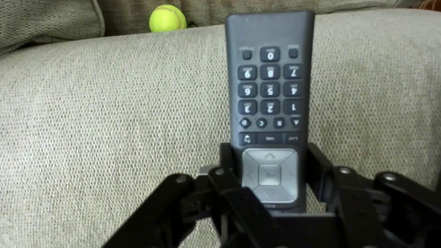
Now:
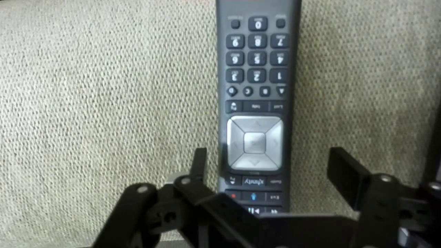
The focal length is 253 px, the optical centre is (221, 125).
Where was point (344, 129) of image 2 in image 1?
hidden
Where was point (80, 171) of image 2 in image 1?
hidden
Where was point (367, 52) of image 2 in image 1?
[384, 125]
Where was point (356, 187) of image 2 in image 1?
on the gripper
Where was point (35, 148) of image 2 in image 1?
[108, 183]
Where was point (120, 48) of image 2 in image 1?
[184, 106]
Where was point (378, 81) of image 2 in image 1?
[393, 148]
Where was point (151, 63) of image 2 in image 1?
[209, 121]
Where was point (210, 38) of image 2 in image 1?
hidden
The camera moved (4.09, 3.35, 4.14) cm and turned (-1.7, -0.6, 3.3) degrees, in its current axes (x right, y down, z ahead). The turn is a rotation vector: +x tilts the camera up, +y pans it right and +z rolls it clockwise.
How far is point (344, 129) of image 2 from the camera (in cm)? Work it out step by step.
Same point in image 1: hidden, so can't triangulate
Depth by eye ≈ 17.2 cm
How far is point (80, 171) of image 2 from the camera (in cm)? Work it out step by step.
Same point in image 1: hidden, so can't triangulate
Depth by eye ≈ 18.7 cm
